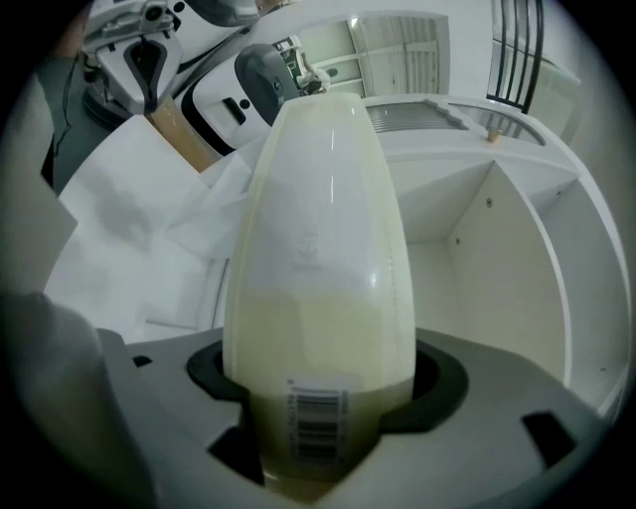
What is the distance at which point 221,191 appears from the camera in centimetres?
35.0

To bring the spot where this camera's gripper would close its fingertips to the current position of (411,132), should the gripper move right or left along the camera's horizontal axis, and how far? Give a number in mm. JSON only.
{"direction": "right", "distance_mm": 133}

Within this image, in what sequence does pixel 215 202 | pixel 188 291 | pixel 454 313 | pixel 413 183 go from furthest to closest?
pixel 188 291, pixel 215 202, pixel 454 313, pixel 413 183

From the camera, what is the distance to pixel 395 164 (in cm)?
16.6

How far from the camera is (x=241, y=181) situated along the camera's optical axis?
422mm

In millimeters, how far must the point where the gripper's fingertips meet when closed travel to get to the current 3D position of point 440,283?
311

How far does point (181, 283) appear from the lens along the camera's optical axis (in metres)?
0.426

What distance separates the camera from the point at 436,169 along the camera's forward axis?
0.157 metres

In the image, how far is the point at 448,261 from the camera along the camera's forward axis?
27.7cm

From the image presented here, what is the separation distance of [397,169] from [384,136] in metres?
0.050

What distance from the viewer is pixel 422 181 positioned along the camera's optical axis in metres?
0.180

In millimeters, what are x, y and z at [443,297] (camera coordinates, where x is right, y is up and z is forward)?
(259, -98, 254)

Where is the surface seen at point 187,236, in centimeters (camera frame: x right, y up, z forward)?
(-41.1, 4.6, 37.6)

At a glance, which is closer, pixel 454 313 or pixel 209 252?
pixel 454 313

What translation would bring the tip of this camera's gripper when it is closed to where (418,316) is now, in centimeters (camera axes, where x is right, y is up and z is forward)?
(20.8, -8.1, 15.2)

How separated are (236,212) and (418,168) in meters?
0.321

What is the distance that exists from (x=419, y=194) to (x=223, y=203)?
0.351m

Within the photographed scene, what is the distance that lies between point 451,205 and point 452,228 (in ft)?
0.272

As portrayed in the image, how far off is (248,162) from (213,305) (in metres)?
0.519

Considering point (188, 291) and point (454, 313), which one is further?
point (188, 291)

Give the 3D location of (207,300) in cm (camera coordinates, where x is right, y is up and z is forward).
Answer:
(-42.8, -18.9, 47.7)

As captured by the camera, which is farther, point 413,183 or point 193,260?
point 193,260

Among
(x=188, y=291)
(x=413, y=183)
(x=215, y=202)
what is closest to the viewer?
(x=413, y=183)

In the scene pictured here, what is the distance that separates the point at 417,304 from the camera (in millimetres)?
269

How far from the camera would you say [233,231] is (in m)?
0.338

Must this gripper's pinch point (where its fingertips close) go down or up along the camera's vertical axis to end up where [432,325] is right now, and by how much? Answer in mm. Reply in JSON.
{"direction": "down", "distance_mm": 97}

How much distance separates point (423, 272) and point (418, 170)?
0.221 m
